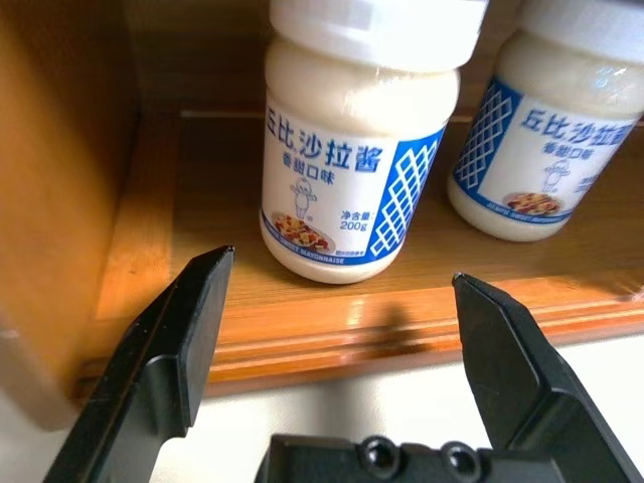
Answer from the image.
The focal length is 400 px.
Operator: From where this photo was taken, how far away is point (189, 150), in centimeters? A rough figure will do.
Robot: 20 centimeters
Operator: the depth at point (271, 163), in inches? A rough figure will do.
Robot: 5 inches
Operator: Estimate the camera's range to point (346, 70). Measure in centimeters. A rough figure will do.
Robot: 9 centimeters
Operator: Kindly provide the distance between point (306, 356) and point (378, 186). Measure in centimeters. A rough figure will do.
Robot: 6 centimeters
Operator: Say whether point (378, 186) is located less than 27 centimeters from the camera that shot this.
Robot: yes
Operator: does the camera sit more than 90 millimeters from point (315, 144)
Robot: yes
